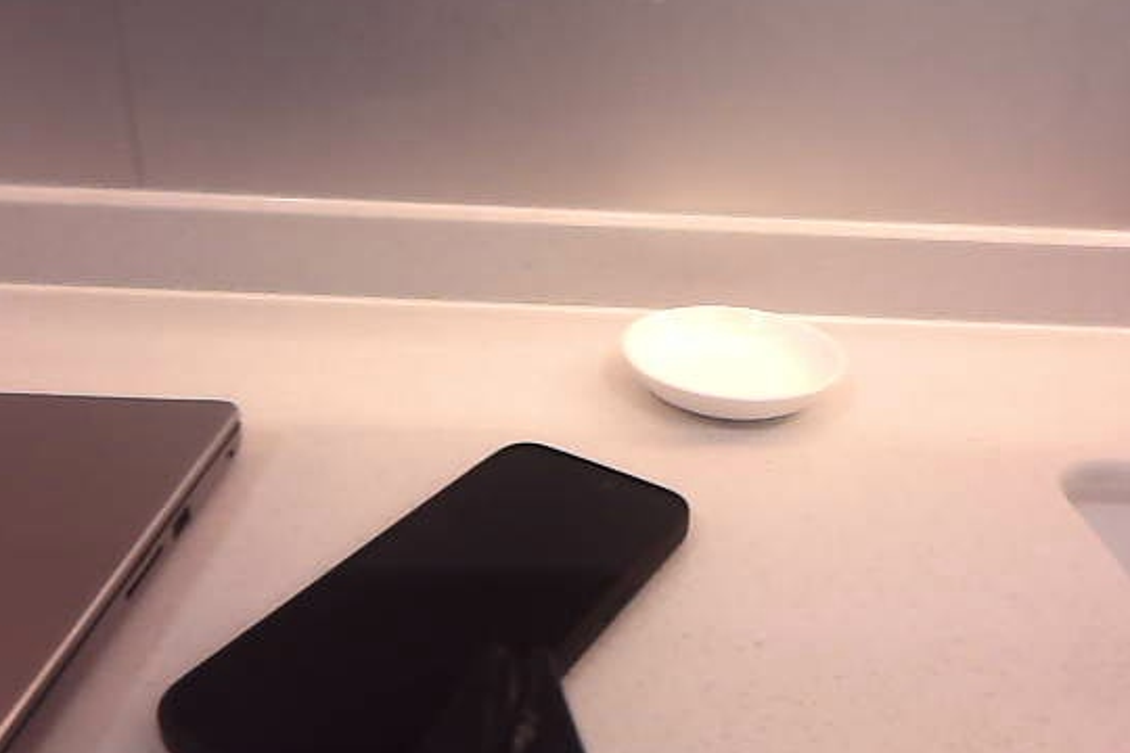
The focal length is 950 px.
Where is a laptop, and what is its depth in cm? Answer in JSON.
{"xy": [61, 496], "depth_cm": 30.6}
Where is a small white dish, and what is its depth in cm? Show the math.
Location: (739, 364)
Edges: (623, 353), (842, 373)
Apparent span = sqrt((842 - 623)**2 + (373 - 353)**2) = 220 px
Physical span ~ 9.9 cm
Depth = focal length * physical span / apparent span = 950 * 9.9 / 220 = 42.8 cm
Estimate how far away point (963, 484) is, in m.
0.382
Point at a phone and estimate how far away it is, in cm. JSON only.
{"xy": [522, 559], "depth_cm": 30.6}
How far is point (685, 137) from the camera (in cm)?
51.9
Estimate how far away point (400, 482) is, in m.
0.363
